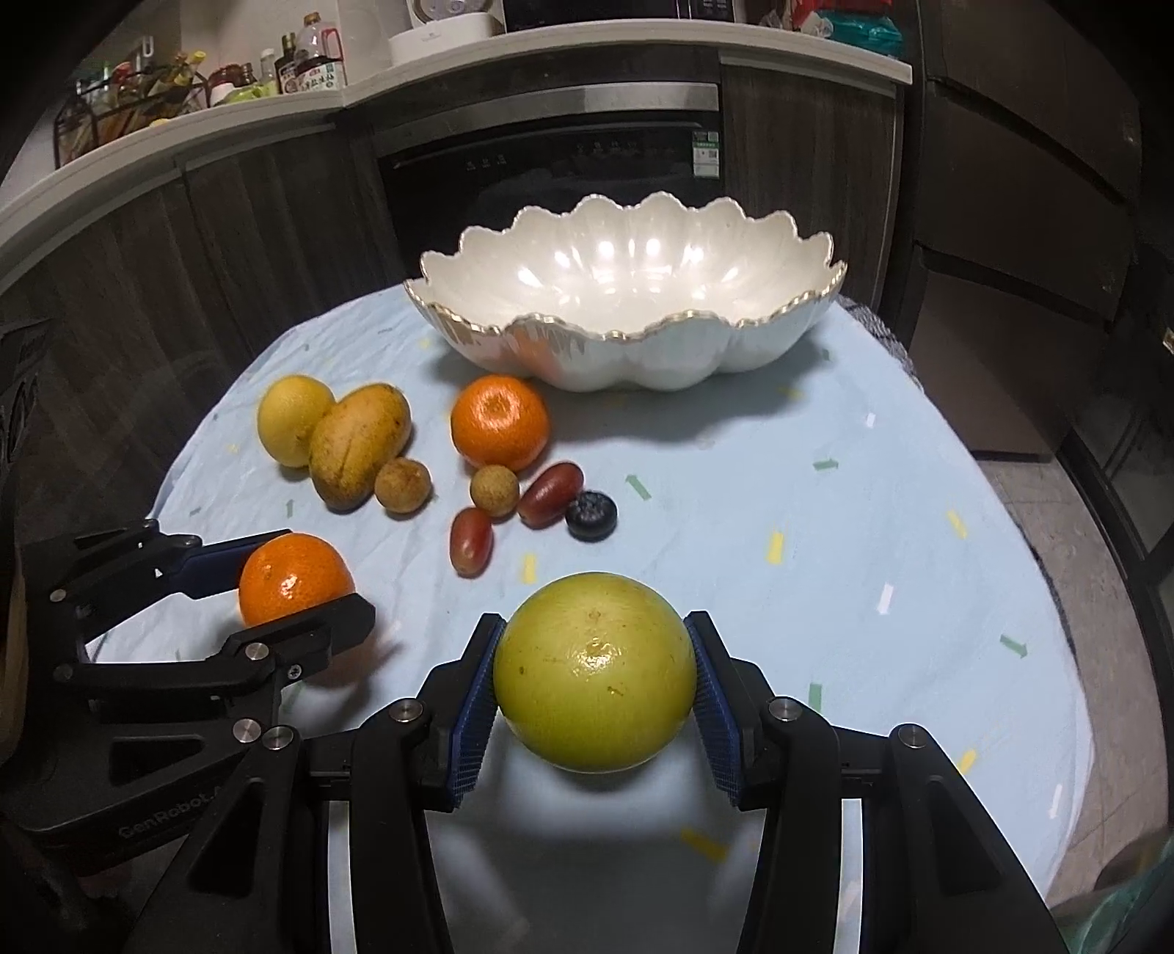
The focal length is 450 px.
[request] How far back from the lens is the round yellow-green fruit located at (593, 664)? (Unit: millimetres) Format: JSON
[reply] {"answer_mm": 81}
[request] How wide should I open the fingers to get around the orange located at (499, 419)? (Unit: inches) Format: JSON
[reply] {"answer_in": 1.8}
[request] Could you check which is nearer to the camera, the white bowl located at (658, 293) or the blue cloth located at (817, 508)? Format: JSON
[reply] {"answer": "blue cloth"}
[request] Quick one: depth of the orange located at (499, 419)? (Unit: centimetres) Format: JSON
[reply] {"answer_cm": 19.3}
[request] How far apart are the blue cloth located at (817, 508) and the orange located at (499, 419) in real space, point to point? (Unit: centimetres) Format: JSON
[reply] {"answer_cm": 14.3}
